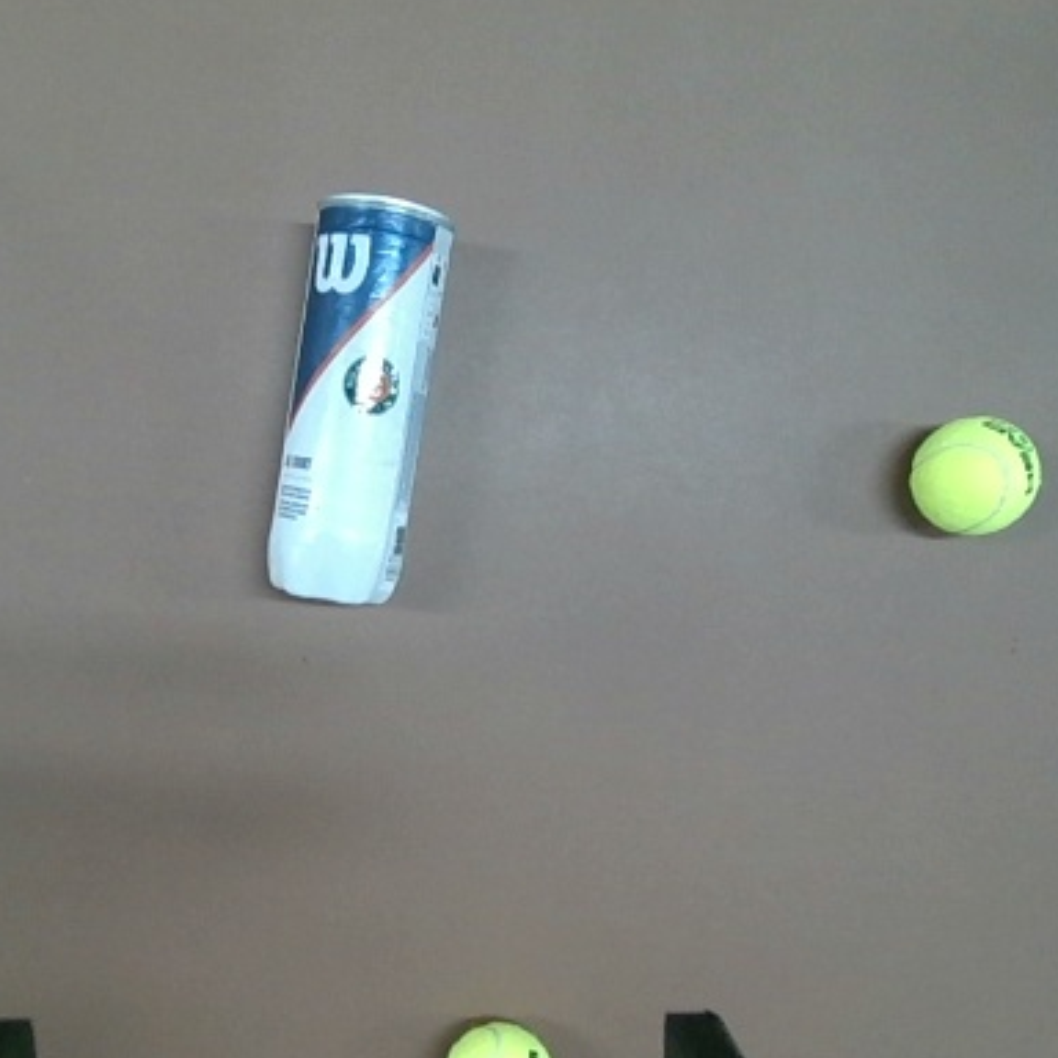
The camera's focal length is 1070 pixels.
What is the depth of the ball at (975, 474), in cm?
58.9
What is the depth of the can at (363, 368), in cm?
55.0
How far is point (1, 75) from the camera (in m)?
0.590
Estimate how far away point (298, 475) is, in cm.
56.8
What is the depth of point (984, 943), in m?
0.675
